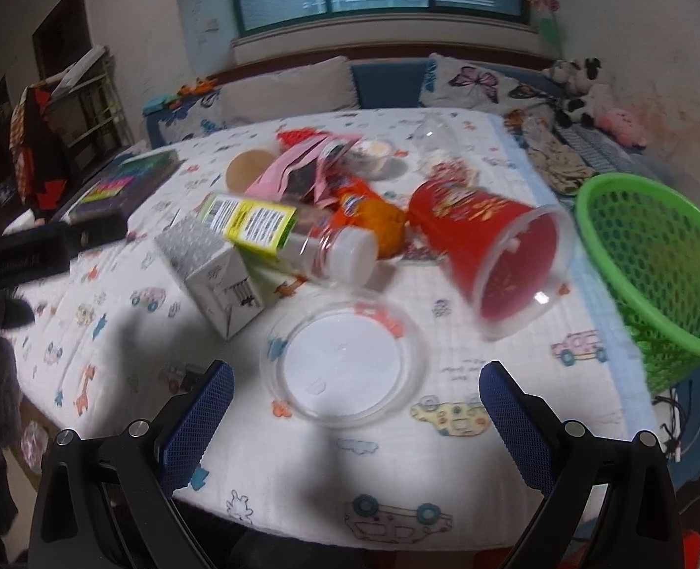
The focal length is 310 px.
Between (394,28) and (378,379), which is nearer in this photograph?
(378,379)

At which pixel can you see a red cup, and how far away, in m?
(492, 245), 0.146 m

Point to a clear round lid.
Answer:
(347, 363)

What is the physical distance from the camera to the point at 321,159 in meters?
0.266

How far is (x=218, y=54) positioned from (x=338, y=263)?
207.2 cm

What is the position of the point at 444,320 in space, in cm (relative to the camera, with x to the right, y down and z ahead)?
(6.5, 2.5, 20.2)

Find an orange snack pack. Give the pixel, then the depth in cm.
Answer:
[354,205], 26.3 cm

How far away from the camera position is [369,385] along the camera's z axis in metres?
0.176

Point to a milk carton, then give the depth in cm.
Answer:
[211, 270], 17.5 cm

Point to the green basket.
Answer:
(661, 265)

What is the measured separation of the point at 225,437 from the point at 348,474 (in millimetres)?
78

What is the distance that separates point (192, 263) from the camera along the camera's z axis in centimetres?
17.3

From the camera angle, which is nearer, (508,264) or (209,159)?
(508,264)

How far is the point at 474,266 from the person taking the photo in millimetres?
158

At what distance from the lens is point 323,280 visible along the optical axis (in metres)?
0.216

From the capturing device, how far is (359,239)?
0.192 m

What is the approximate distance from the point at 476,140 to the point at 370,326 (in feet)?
1.262

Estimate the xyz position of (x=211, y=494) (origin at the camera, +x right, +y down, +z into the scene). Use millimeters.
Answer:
(-82, 123, 134)

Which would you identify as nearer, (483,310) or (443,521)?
(443,521)

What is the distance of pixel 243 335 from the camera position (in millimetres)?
214

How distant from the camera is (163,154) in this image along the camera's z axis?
486 millimetres

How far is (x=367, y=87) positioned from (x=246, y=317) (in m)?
1.271

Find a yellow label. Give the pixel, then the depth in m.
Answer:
[280,229], 0.203 m
